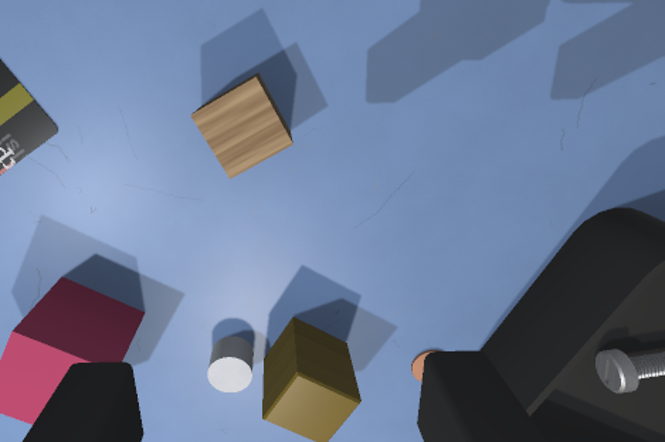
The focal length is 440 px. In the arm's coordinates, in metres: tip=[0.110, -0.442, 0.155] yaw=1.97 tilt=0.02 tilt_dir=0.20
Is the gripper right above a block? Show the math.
Block: at (243, 126)
Where the gripper would land: (275, 190)
Offset right in the picture ≈ -0.012 m
Offset up in the picture ≈ 0.038 m
Picture right, in the arm's axes = (cos(yaw), sin(yaw)) = (cos(1.97), sin(1.97)) = (-0.389, 0.921)
Picture up, in the arm's axes = (-sin(yaw), cos(yaw)) = (-0.921, -0.389)
Move = offset right × picture right + offset up × picture up = -0.012 × (-0.389, 0.921) + 0.038 × (-0.921, -0.389) = (-0.030, -0.026) m
New position = tip + move = (0.110, -0.442) + (-0.030, -0.026) = (0.080, -0.468) m
Length of the move = √((-0.030)² + (-0.026)²) = 0.040 m
Lined up (within 0.02 m)? 0.040 ≥ 0.02, so no
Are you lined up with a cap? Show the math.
Cap: at (231, 364)
Where the gripper would land: (275, 190)
Offset right in the picture ≈ -0.026 m
Offset up in the picture ≈ -0.091 m
Picture right, in the arm's axes = (cos(yaw), sin(yaw)) = (cos(1.97), sin(1.97)) = (-0.389, 0.921)
Picture up, in the arm's axes = (-sin(yaw), cos(yaw)) = (-0.921, -0.389)
Move = offset right × picture right + offset up × picture up = -0.026 × (-0.389, 0.921) + (-0.091) × (-0.921, -0.389) = (0.094, 0.011) m
New position = tip + move = (0.110, -0.442) + (0.094, 0.011) = (0.204, -0.431) m
Length of the move = √(0.094² + 0.011²) = 0.095 m
Lined up (within 0.02 m)? 0.095 ≥ 0.02, so no
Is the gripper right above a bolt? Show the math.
Bolt: at (631, 369)
Where the gripper would land: (275, 190)
Offset right in the picture ≈ 0.190 m
Offset up in the picture ≈ -0.100 m
Picture right, in the arm's axes = (cos(yaw), sin(yaw)) = (cos(1.97), sin(1.97)) = (-0.389, 0.921)
Picture up, in the arm's axes = (-sin(yaw), cos(yaw)) = (-0.921, -0.389)
Move = offset right × picture right + offset up × picture up = 0.190 × (-0.389, 0.921) + (-0.100) × (-0.921, -0.389) = (0.018, 0.214) m
New position = tip + move = (0.110, -0.442) + (0.018, 0.214) = (0.128, -0.228) m
Length of the move = √(0.018² + 0.214²) = 0.215 m
Lined up (within 0.02 m)? 0.215 ≥ 0.02, so no
